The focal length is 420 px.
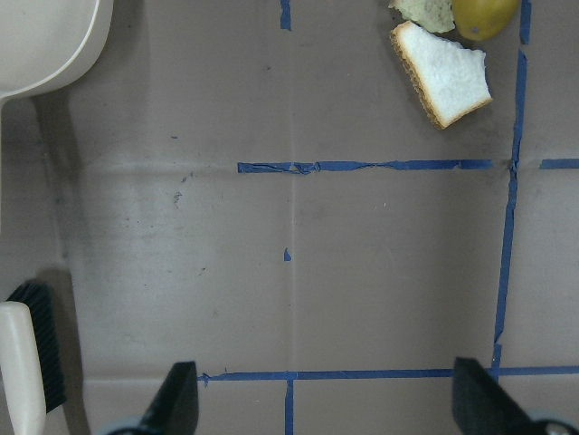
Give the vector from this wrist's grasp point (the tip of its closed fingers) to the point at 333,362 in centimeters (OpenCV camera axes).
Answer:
(3.6, 10.9, 32.3)

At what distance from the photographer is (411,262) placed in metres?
0.461

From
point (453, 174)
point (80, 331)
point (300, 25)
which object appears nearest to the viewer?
point (300, 25)

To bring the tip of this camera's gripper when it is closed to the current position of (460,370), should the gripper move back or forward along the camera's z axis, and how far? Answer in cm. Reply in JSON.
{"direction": "back", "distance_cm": 2.1}

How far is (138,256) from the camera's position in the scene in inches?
18.05

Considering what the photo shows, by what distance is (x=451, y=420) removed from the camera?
498 mm

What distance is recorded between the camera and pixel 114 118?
0.431 m

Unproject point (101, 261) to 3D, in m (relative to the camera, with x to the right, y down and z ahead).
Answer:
(-0.207, 0.048, 0.460)

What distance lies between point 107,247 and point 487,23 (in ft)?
1.422

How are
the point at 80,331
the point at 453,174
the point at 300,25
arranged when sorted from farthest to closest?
the point at 80,331 > the point at 453,174 > the point at 300,25

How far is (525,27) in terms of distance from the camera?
1.372 ft

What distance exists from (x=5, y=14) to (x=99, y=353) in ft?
1.207

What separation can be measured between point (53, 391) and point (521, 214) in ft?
1.799

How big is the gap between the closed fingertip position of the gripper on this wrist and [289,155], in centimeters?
30.5

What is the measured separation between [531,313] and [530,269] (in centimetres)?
5.2

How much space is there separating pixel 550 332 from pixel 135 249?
0.475 m

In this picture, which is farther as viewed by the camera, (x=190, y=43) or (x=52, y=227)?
(x=52, y=227)

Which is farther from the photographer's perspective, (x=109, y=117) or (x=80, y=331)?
(x=80, y=331)

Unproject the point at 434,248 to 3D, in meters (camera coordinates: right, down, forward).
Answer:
(0.156, 0.034, 0.459)

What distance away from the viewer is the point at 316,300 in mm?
469

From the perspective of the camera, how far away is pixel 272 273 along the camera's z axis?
1.519ft

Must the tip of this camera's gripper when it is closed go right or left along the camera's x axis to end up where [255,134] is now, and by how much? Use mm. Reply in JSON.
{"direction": "left", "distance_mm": 49}

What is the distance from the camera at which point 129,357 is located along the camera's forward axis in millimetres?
481

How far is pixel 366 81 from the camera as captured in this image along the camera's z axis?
42.6 cm

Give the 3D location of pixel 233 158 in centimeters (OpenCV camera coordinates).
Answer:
(-6.0, -6.2, 43.9)

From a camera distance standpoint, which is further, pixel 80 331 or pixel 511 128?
pixel 80 331

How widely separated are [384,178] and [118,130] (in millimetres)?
280
